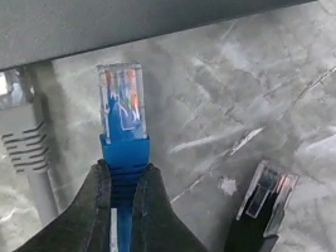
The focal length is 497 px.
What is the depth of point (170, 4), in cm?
12.1
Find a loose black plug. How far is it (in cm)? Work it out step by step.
Pixel: (261, 208)
Endpoints: (239, 210), (278, 227)
Apparent size = √((278 - 239)² + (227 - 210)²) = 43 px
Real size ≈ 1.3 cm
Depth = focal length × real size / apparent size = 497 × 1.3 / 43 = 15.0 cm
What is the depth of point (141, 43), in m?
0.150
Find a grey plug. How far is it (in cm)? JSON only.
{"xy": [14, 112], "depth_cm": 14.0}
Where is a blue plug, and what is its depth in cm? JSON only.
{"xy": [122, 100], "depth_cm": 13.3}
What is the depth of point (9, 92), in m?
0.138
